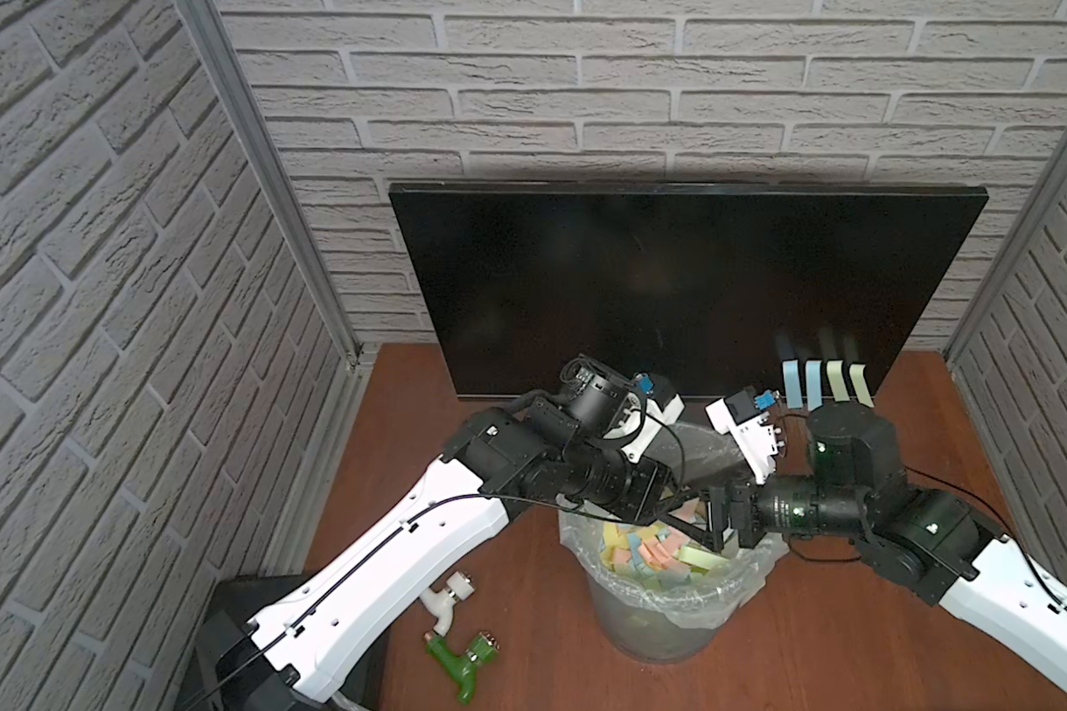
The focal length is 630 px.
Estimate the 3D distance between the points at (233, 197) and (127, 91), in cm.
20.4
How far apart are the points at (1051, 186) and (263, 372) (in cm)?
123.6
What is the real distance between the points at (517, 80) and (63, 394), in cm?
64.8
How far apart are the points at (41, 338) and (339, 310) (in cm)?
59.9
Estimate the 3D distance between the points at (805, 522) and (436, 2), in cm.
76.8
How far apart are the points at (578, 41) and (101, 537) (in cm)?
80.7
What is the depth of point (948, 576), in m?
0.481
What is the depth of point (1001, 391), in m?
1.117
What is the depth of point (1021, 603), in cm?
46.2
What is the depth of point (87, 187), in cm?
64.1
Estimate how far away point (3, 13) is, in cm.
54.7
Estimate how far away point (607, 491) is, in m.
0.604
